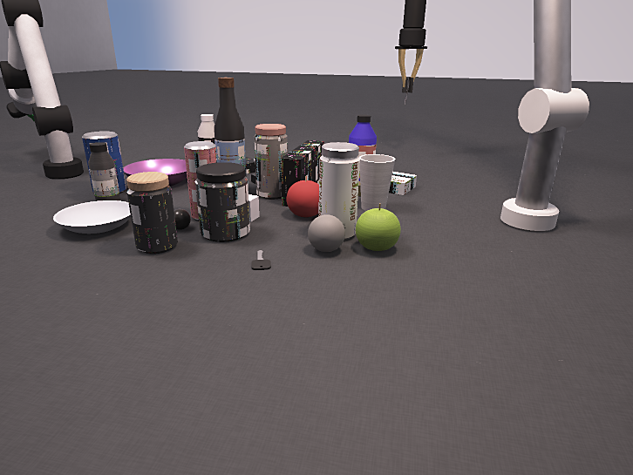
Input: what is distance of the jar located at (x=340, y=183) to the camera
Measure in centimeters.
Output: 66.7
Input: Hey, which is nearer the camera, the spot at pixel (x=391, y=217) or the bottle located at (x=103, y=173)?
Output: spot at pixel (x=391, y=217)
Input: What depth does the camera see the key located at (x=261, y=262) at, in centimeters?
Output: 62.8
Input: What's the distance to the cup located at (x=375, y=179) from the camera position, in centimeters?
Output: 80.8
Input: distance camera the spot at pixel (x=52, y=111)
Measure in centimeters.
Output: 96.7
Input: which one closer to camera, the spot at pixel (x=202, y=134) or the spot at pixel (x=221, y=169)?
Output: spot at pixel (x=221, y=169)
